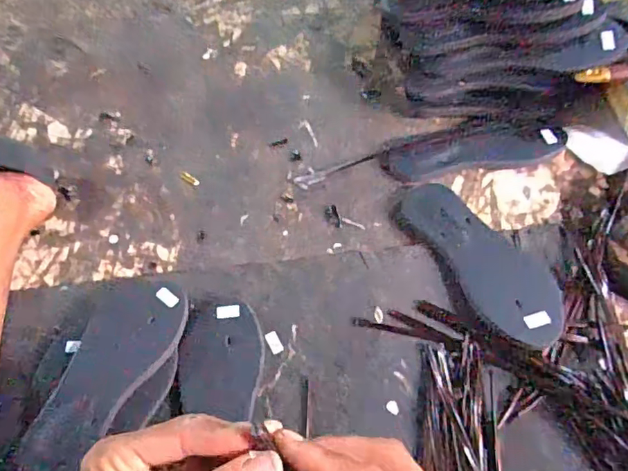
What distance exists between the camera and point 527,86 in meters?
0.699

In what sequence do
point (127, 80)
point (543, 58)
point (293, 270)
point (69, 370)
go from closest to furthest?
point (69, 370), point (293, 270), point (543, 58), point (127, 80)

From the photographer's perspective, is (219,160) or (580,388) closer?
(580,388)

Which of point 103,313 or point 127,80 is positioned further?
point 127,80

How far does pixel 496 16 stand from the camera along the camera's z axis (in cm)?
69.0

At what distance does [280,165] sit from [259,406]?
1.067 feet

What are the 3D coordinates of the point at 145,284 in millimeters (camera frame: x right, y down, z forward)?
(-200, 58, 599)

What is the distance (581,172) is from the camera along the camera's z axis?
2.243ft

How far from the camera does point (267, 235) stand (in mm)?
655

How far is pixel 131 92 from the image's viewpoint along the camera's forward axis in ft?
2.615

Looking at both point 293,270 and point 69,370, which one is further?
point 293,270

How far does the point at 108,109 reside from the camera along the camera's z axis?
30.63 inches

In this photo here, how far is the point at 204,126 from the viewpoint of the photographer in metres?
0.748

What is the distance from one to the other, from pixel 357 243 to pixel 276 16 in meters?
0.453

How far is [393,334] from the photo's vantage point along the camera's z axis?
1.875ft

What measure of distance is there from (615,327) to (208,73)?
25.23 inches

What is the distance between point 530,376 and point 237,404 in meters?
0.302

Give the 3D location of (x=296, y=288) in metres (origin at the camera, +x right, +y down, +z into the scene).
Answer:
(-0.021, 0.062, 0.607)

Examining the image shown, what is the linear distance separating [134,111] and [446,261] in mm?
508

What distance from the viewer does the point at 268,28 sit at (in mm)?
844

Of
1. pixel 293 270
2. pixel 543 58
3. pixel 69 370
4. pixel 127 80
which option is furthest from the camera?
pixel 127 80

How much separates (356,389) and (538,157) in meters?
0.395

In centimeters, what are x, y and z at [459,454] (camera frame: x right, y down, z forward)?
(13.7, 20.7, 49.8)
